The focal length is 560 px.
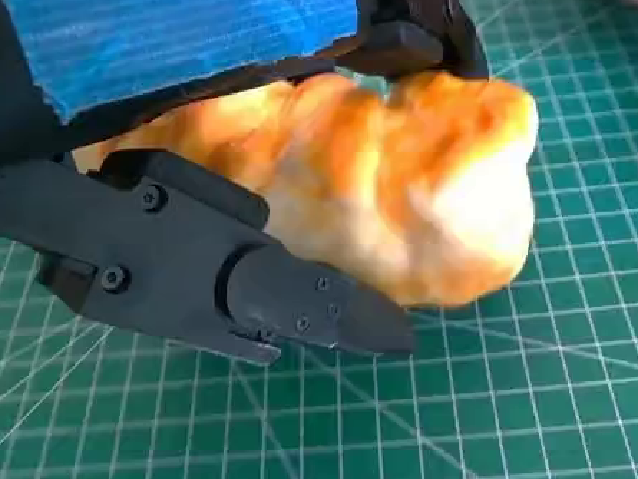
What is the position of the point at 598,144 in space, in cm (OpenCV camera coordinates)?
(9.2, -3.1, 17.5)

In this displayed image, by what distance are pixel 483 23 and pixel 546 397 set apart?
0.145 m

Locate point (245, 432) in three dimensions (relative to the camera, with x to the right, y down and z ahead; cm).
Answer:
(-1.9, 5.0, 15.1)

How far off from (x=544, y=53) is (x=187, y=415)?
17.1 centimetres

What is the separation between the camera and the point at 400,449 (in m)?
0.141

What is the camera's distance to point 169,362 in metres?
0.165

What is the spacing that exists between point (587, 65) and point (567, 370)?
0.115 m

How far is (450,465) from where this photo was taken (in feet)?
0.449

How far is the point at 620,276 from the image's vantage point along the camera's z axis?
0.152 meters

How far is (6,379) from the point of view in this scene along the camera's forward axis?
171 millimetres

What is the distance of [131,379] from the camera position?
164mm

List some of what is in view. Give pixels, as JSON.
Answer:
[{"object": "bread", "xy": [402, 177]}]

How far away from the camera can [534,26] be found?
207 mm

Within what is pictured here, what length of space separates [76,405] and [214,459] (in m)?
0.044

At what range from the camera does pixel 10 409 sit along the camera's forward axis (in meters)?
0.166
